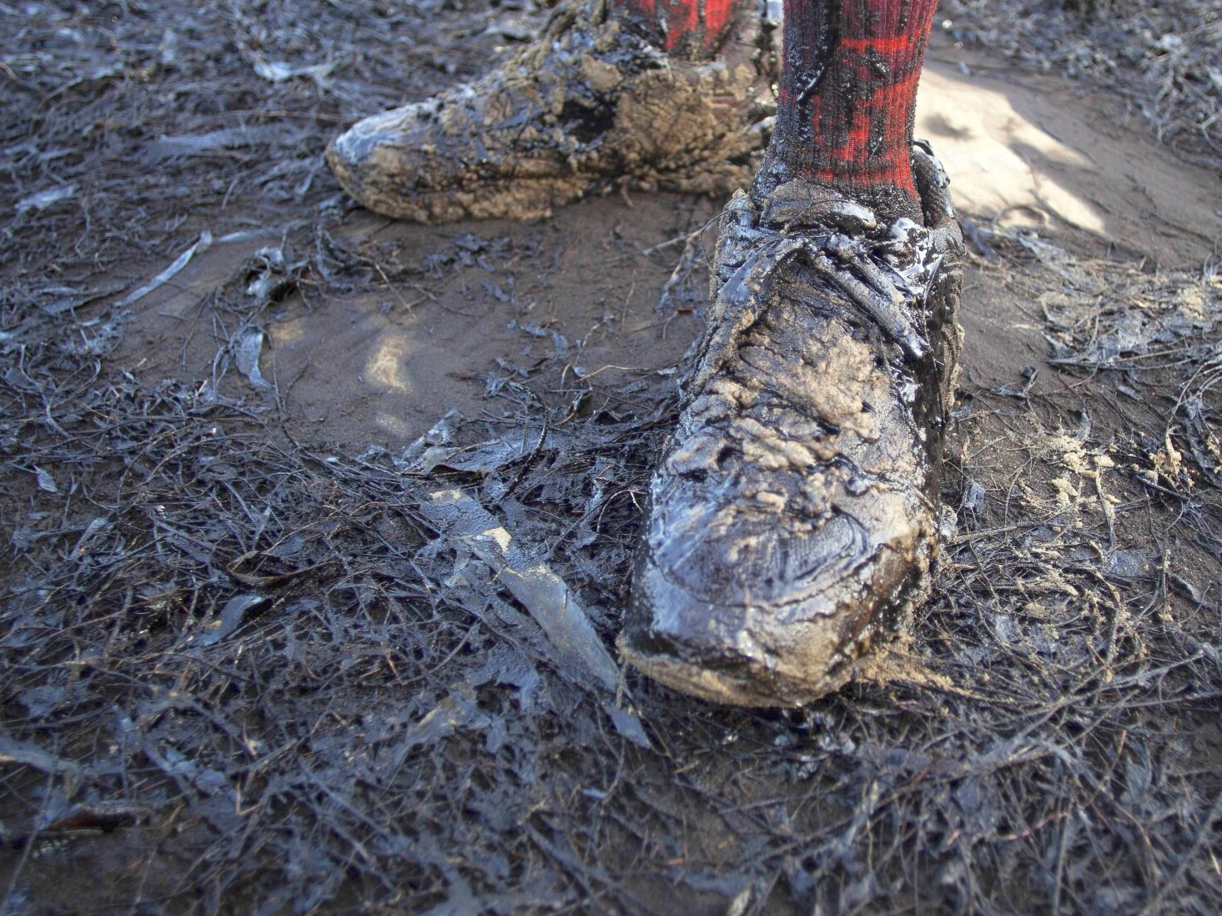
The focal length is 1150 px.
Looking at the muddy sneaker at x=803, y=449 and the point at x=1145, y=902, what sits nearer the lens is the point at x=1145, y=902.
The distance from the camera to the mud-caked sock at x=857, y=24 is 49.8 centimeters.
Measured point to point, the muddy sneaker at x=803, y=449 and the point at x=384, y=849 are 20.9 centimeters apart.
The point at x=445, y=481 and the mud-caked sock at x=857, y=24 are 27.9 centimeters apart.
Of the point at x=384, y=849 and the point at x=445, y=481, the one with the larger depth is the point at x=445, y=481.
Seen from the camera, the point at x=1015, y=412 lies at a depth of 58.6 centimeters.
